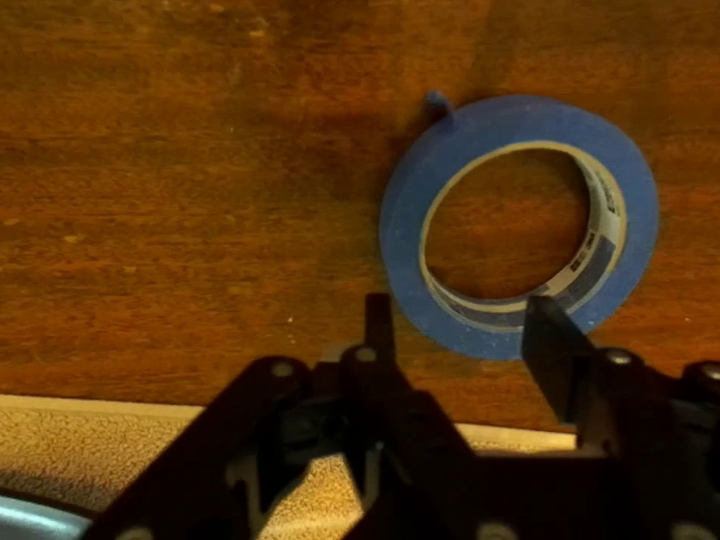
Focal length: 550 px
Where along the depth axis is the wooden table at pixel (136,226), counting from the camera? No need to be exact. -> 226 millimeters.
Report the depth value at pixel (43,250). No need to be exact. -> 226 millimeters.
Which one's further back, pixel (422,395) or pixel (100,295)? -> Pixel (100,295).
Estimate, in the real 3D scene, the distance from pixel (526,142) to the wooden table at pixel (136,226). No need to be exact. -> 157 millimeters.
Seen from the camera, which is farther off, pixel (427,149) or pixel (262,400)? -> Pixel (427,149).
